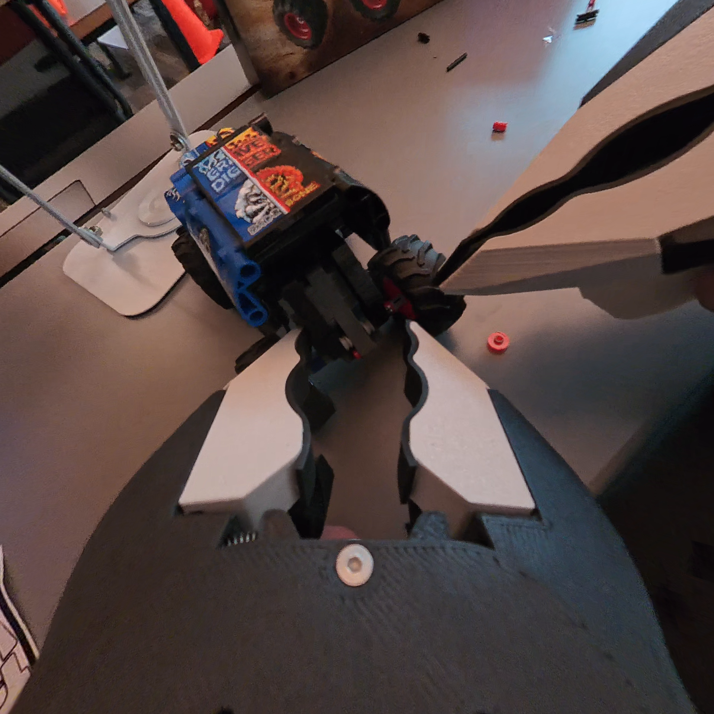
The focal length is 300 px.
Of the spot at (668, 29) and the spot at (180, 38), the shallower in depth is the spot at (668, 29).
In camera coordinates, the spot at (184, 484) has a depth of 7 cm.
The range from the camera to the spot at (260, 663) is 4 cm.
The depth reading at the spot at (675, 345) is 15 cm.
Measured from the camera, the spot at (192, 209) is 11 cm away.
